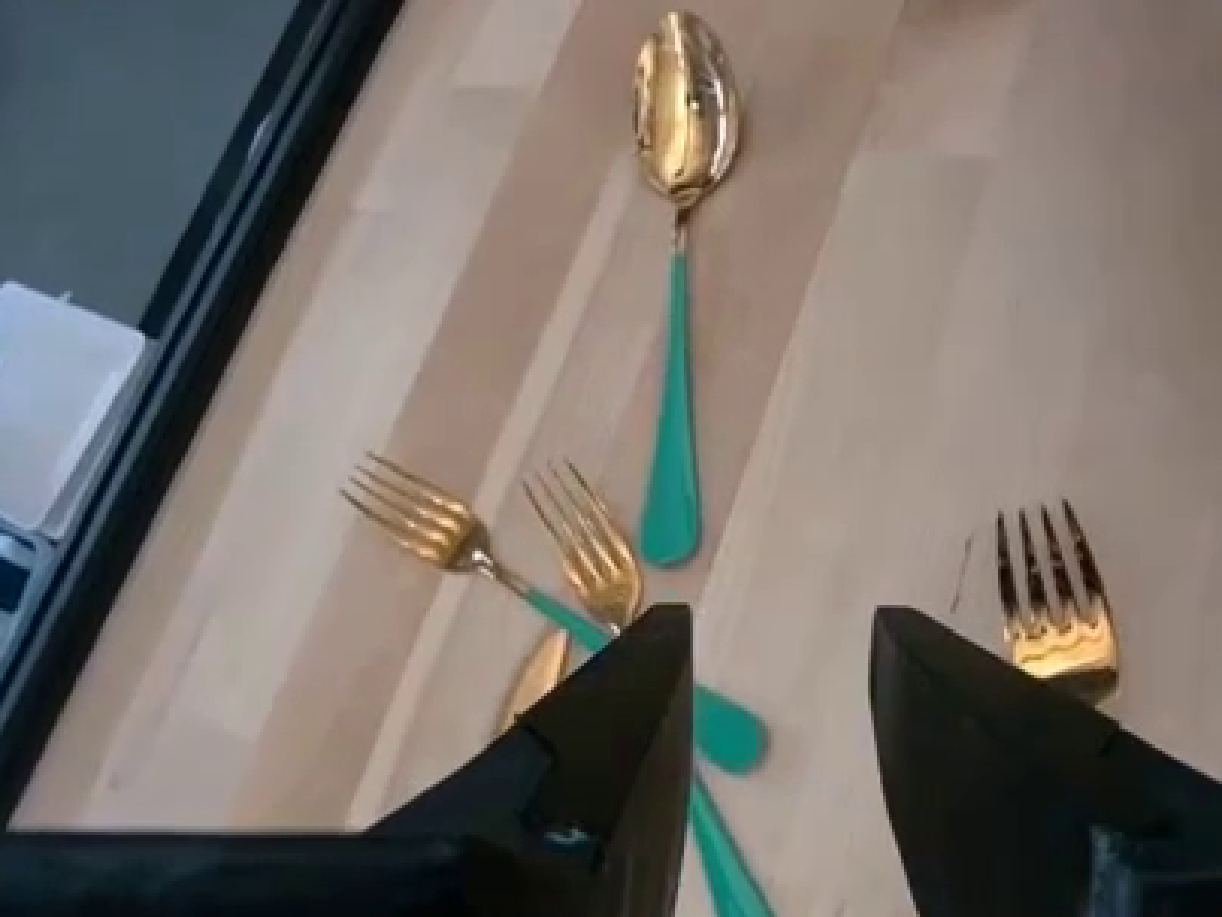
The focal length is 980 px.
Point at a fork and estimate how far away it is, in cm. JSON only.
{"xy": [1060, 631], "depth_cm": 25.2}
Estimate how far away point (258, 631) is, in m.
0.362
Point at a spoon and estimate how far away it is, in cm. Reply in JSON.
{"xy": [682, 83], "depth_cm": 35.0}
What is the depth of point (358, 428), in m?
0.378
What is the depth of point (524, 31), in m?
0.423
